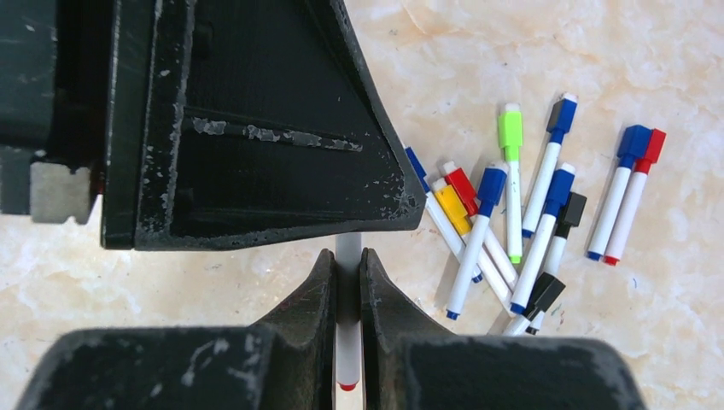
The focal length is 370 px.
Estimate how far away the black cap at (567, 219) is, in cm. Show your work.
Physical span ≈ 3.3 cm
Endpoints: (562, 236), (577, 193)
Apparent span = √((577 − 562)² + (236 − 193)²) = 46 px
Depth = focal length × physical span ÷ apparent span = 370 × 3.3 ÷ 46 = 26.5 cm
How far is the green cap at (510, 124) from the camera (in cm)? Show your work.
Physical span ≈ 4.0 cm
Endpoints: (510, 103), (510, 160)
Apparent span = 160 − 103 = 57 px
Depth = focal length × physical span ÷ apparent span = 370 × 4.0 ÷ 57 = 26.0 cm
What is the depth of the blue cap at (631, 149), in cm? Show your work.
Physical span ≈ 3.1 cm
Endpoints: (626, 166), (640, 125)
Apparent span = √((640 − 626)² + (166 − 125)²) = 43 px
Depth = focal length × physical span ÷ apparent span = 370 × 3.1 ÷ 43 = 26.7 cm
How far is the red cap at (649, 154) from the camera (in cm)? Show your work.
Physical span ≈ 3.3 cm
Endpoints: (641, 171), (662, 130)
Apparent span = √((662 − 641)² + (171 − 130)²) = 46 px
Depth = focal length × physical span ÷ apparent span = 370 × 3.3 ÷ 46 = 26.5 cm
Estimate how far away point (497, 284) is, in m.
0.253
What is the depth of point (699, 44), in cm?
28.9
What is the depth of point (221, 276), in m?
0.249
